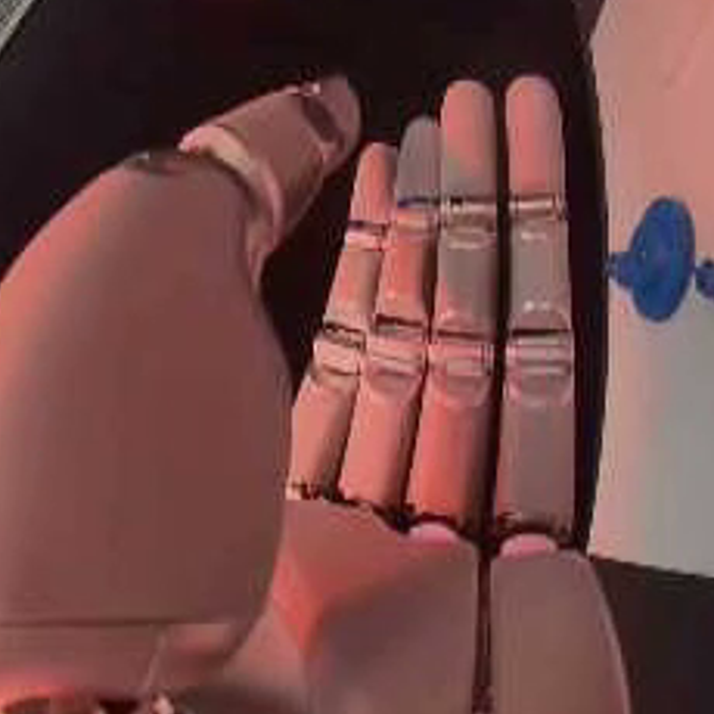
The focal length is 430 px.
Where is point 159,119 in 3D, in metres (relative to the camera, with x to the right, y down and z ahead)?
(-0.414, -0.404, 0.758)

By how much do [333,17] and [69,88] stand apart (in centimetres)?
71.2

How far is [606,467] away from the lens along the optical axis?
278 mm

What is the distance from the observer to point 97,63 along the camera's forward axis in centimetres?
80.7

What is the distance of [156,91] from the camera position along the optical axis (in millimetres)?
769

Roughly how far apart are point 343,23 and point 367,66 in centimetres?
11.6

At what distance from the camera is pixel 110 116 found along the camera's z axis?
30.53 inches

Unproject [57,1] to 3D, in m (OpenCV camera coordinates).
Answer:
(-0.928, -0.894, 0.876)

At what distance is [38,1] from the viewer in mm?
894

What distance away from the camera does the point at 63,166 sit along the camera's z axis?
2.531 feet

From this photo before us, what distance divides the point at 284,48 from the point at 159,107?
0.296 m

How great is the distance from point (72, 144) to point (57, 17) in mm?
492

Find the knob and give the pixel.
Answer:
(656,262)

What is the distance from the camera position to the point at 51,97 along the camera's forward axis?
0.808m

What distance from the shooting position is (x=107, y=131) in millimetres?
770
